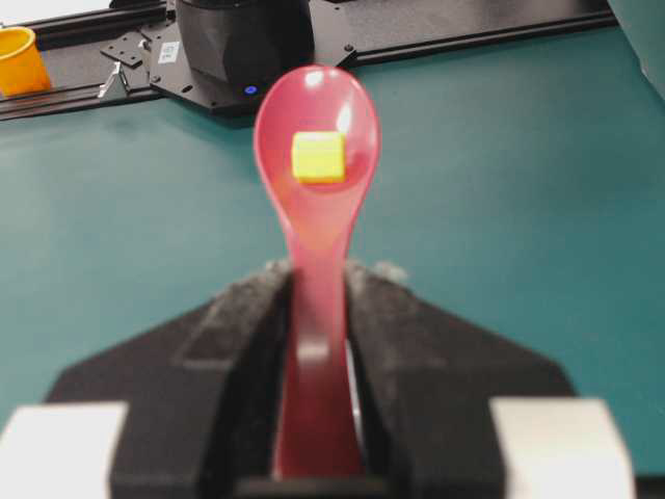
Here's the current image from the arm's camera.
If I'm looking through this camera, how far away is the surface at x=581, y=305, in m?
0.454

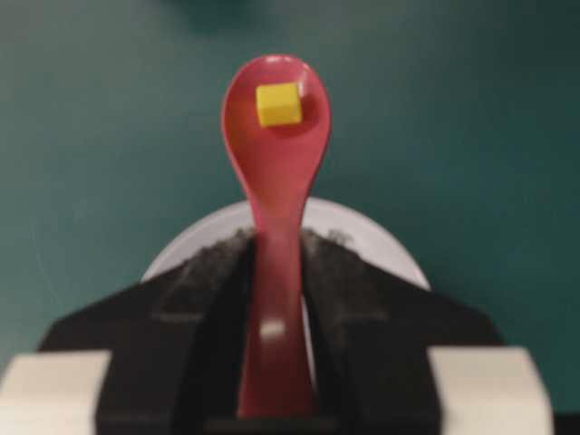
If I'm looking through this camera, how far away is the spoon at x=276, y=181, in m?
0.171

